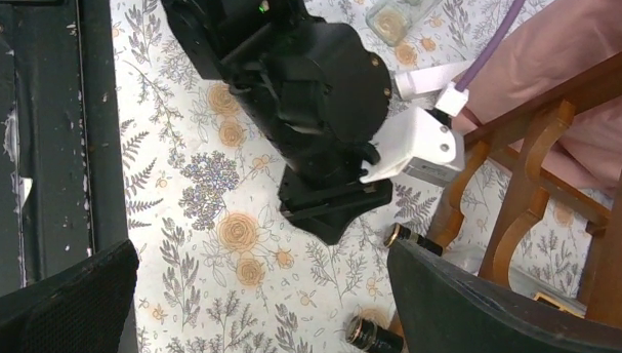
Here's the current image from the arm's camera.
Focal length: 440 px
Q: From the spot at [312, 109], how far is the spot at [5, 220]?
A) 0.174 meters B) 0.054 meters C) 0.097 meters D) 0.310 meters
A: D)
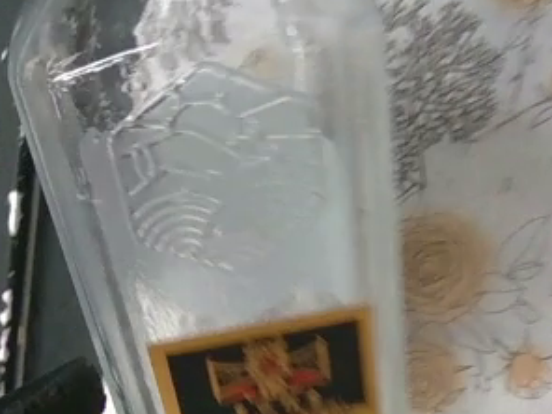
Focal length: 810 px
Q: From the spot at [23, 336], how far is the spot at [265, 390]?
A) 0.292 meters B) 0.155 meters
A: B)
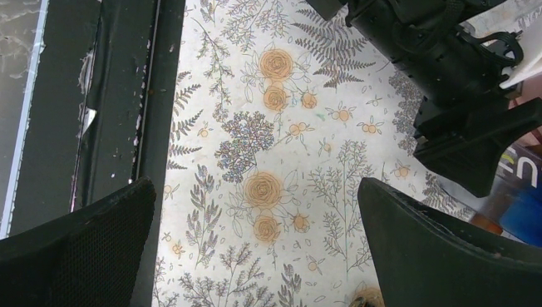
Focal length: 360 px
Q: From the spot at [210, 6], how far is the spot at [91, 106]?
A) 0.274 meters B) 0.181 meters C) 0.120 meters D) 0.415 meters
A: B)
